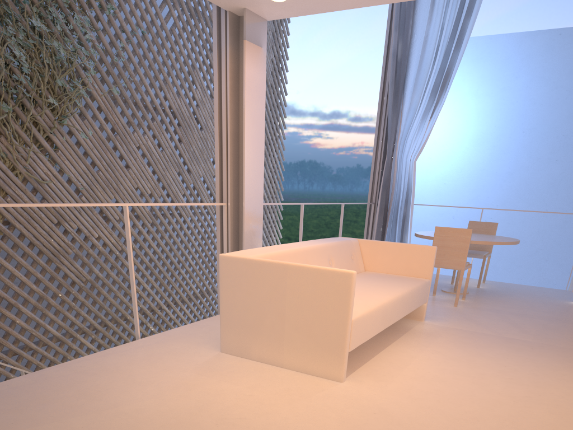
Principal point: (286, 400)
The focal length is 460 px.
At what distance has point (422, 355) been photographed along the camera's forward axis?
5.79 ft

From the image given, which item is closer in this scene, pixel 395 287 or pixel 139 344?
pixel 139 344

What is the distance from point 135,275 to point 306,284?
269 cm

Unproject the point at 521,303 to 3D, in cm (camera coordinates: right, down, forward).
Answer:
(139, -57, 273)

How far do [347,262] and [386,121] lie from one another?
1844mm

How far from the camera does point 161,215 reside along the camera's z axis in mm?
3987

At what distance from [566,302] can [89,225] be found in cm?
316

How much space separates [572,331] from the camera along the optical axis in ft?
7.22

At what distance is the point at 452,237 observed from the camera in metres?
2.46

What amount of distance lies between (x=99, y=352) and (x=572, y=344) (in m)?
1.94

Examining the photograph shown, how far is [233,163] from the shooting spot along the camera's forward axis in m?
2.00

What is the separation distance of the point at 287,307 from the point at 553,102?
8792 millimetres

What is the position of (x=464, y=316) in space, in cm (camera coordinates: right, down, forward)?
(92, -44, 238)

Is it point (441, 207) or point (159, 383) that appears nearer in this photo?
point (159, 383)

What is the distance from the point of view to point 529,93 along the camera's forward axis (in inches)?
303

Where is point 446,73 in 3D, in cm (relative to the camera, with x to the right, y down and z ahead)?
(105, -214, 301)

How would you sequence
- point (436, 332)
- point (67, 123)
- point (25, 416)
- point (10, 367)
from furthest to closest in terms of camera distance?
point (67, 123) > point (10, 367) > point (436, 332) > point (25, 416)

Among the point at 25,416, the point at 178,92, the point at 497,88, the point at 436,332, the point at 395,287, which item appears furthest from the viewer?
the point at 497,88

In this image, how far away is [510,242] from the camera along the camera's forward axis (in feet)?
8.54

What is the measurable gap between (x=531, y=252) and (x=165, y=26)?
290 inches

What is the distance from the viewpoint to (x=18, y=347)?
305 cm

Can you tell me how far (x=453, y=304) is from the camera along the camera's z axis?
2615mm

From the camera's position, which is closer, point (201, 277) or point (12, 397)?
point (12, 397)
